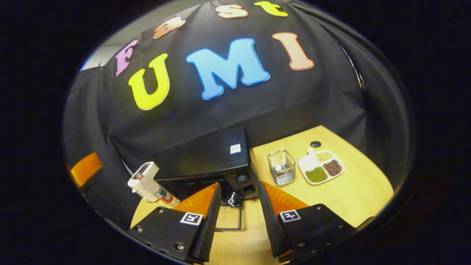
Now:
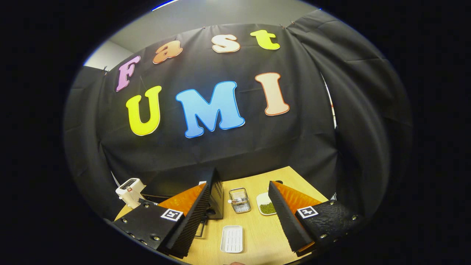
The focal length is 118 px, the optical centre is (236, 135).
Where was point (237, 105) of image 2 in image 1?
[259, 59]
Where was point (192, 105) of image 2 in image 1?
[207, 63]
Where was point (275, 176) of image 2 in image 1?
[310, 136]
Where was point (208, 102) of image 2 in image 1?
[225, 58]
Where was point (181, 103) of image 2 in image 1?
[193, 64]
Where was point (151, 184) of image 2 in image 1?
[167, 163]
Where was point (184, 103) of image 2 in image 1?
[197, 63]
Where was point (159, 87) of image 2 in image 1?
[164, 55]
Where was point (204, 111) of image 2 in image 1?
[221, 68]
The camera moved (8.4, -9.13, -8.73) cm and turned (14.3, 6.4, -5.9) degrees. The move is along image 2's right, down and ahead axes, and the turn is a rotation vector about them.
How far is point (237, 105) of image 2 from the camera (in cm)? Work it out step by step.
Match in image 1: (259, 59)
Lens distortion: too large to triangulate
Depth ~ 64.4 cm
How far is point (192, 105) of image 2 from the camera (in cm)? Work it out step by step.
Match in image 1: (207, 63)
Lens distortion: too large to triangulate
Depth ~ 61.7 cm
